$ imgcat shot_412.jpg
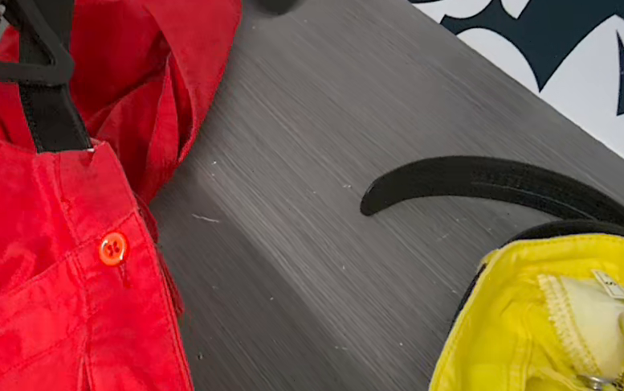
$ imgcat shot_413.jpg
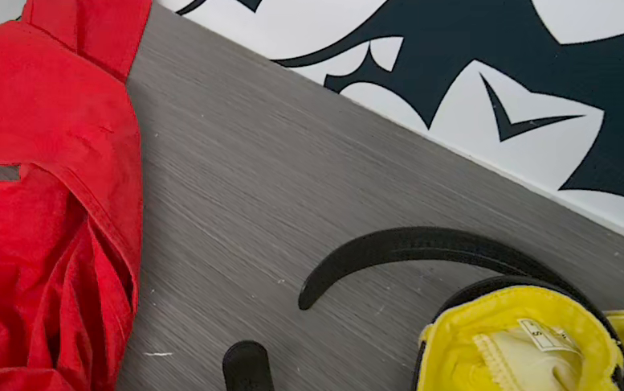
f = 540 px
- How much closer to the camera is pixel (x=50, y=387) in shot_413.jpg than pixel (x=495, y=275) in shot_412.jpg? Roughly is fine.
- 0.06 m.
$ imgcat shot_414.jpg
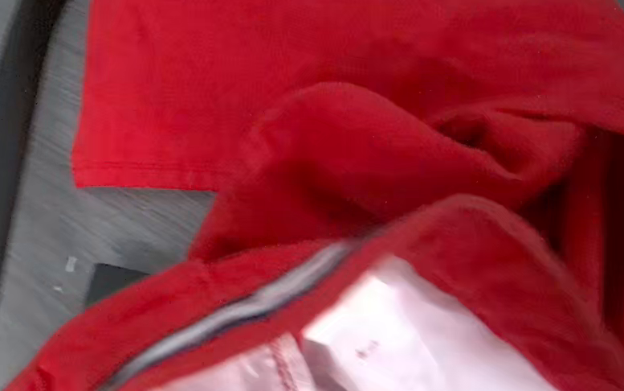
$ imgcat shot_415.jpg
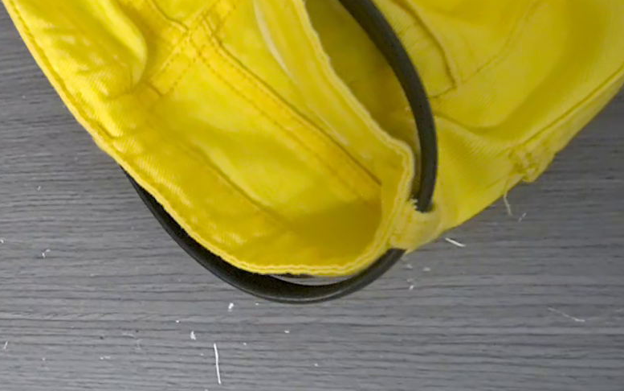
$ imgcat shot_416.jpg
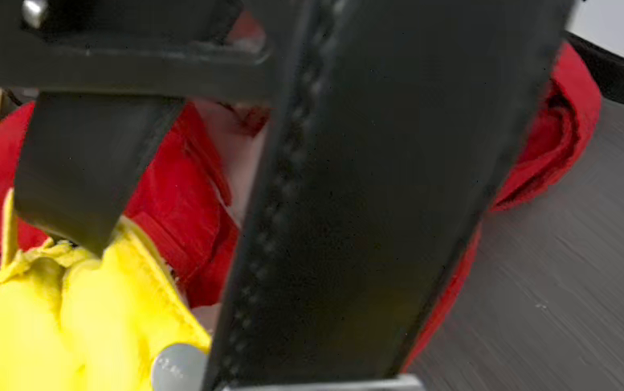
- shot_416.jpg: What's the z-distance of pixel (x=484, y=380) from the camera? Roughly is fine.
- 0.35 m.
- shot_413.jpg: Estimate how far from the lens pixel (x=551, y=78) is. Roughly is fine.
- 0.54 m.
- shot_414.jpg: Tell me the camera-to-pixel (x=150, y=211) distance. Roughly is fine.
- 0.34 m.
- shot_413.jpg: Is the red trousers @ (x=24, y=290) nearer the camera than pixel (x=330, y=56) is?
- Yes.
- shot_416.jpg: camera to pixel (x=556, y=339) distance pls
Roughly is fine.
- 0.38 m.
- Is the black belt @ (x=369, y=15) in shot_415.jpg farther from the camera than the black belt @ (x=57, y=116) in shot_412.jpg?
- No.
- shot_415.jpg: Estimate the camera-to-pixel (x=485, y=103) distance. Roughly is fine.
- 0.24 m.
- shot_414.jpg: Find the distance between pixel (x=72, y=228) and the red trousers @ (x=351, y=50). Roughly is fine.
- 0.20 m.
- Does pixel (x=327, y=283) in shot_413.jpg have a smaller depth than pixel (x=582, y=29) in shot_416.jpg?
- Yes.
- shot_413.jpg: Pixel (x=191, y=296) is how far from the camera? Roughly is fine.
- 0.46 m.
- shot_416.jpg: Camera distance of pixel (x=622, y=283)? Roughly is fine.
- 0.42 m.
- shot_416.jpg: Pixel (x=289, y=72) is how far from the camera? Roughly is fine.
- 0.07 m.
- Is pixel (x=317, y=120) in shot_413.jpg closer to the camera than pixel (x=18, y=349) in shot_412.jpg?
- No.
